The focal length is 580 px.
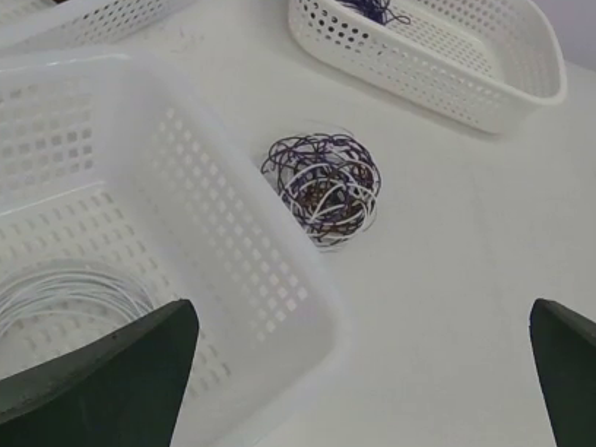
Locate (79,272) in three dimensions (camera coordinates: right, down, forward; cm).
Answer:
(-15.2, 3.5, 41.0)

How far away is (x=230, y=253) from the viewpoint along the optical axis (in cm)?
39.8

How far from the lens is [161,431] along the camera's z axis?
5.01 inches

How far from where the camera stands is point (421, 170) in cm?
61.4

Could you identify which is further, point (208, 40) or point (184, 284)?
point (208, 40)

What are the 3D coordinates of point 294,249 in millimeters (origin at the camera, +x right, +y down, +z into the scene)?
(-4, 17, 363)

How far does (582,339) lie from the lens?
0.355ft

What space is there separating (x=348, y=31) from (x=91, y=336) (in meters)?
0.384

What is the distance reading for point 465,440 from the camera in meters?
0.451

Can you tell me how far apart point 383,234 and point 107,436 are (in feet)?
1.493

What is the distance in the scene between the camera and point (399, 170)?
60.1 cm

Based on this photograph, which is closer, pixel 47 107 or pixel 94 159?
pixel 47 107

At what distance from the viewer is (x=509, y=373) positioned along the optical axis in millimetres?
504

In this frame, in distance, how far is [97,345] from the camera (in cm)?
11.3

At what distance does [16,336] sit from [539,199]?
55.8cm

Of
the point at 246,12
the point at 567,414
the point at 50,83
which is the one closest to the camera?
the point at 567,414

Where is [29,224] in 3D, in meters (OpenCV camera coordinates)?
(-0.188, 0.001, 0.420)

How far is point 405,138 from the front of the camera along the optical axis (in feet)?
2.078

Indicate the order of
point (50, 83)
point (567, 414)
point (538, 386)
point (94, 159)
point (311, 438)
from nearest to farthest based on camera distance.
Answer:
point (567, 414), point (50, 83), point (311, 438), point (94, 159), point (538, 386)

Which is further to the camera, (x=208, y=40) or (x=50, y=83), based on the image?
(x=208, y=40)

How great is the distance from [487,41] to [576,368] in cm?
77.4

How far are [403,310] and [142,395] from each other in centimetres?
40.5

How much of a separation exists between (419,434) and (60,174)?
335 mm
